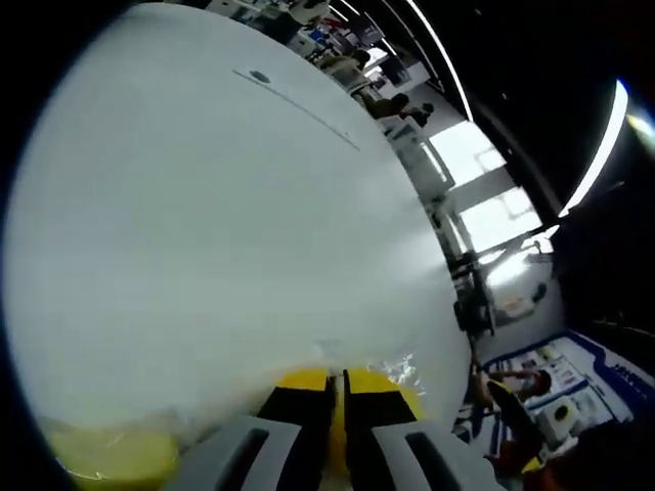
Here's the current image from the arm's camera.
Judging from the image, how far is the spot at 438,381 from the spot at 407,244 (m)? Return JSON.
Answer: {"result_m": 0.243}
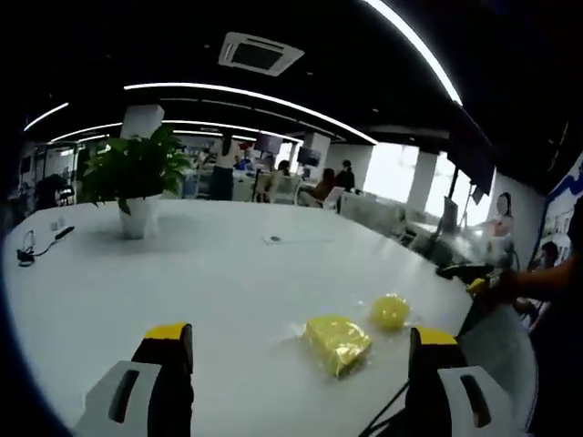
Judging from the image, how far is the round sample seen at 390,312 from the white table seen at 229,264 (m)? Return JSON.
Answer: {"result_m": 0.372}
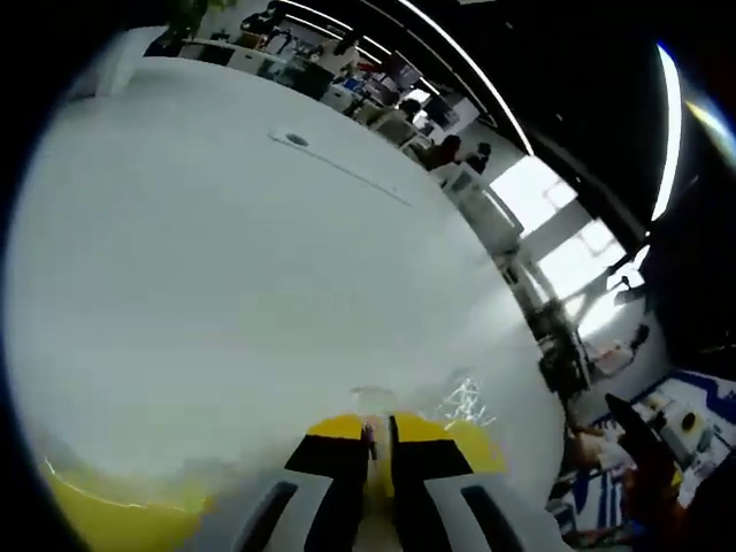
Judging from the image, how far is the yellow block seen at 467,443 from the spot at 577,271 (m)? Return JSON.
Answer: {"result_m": 4.768}
